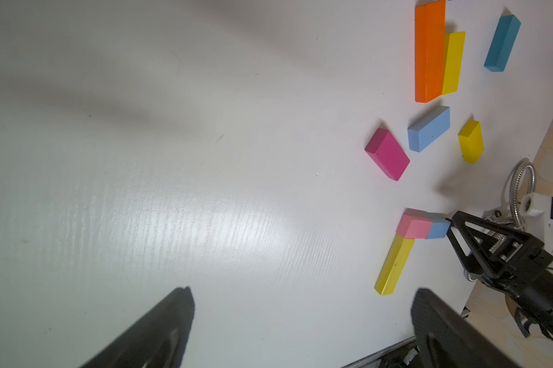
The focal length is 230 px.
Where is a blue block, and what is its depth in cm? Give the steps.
Position in the image: (424, 131)
Edge pixels: (409, 143), (449, 111)
Size in pixels = sqrt((449 - 409)**2 + (143 - 111)**2) = 51 px
Actual size ~ 6.5 cm
Distance = focal length * actual size / size in pixels = 230 * 6.5 / 51 = 29.3 cm
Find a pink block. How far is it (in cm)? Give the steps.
Position in the image: (384, 150)
Edge pixels: (376, 164), (399, 145)
Size in pixels = sqrt((399 - 376)**2 + (164 - 145)**2) = 30 px
Actual size ~ 3.3 cm
Distance = focal length * actual size / size in pixels = 230 * 3.3 / 30 = 25.3 cm
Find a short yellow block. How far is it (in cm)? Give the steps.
Position in the image: (402, 244)
Edge pixels: (381, 295), (405, 238)
Size in pixels = sqrt((405 - 381)**2 + (295 - 238)**2) = 62 px
Actual size ~ 8.7 cm
Distance = focal length * actual size / size in pixels = 230 * 8.7 / 62 = 32.3 cm
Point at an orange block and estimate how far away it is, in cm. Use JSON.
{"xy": [429, 14], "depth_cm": 21.9}
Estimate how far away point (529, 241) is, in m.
0.285
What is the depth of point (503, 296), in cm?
60.6
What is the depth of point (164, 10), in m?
0.131
